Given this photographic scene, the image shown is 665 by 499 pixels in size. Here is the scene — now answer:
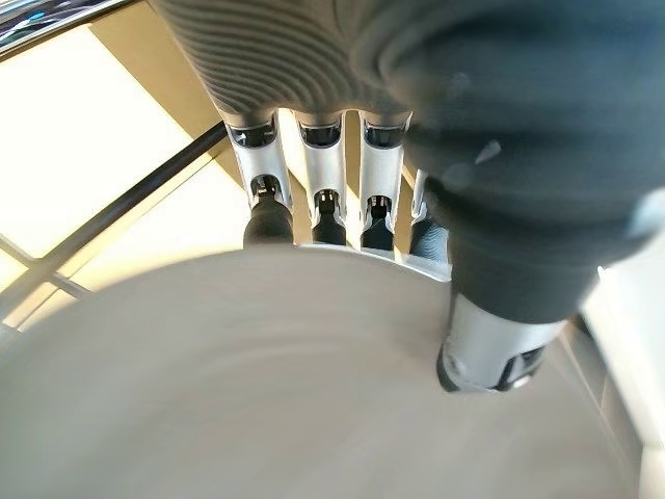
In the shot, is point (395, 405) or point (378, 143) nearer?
point (395, 405)

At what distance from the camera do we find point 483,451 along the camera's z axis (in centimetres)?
10.4

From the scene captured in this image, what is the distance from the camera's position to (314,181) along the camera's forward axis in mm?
167

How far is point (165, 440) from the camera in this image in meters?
0.103

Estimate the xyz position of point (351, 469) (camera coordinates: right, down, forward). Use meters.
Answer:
(0.004, 0.061, 0.099)

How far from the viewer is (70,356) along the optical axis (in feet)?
0.347

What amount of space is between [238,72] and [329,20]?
0.032 m

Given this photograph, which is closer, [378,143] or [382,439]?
[382,439]

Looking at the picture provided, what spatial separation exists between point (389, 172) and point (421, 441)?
11.5 centimetres

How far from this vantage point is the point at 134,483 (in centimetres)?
9.8

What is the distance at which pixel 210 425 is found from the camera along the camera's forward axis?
0.104 meters

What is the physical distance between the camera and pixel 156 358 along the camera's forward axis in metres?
0.107

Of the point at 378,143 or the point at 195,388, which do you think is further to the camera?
the point at 378,143

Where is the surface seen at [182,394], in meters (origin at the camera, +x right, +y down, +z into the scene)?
(-0.052, 0.042, 0.108)

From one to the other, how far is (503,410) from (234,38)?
13.3 centimetres

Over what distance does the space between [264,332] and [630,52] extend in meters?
0.108

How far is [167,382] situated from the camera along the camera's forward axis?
107 millimetres

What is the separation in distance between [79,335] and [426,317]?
0.115 m

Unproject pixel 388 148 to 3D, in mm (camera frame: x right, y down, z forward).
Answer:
(22, -55, 150)

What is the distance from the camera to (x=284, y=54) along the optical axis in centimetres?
8.2

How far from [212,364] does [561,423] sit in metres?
0.112
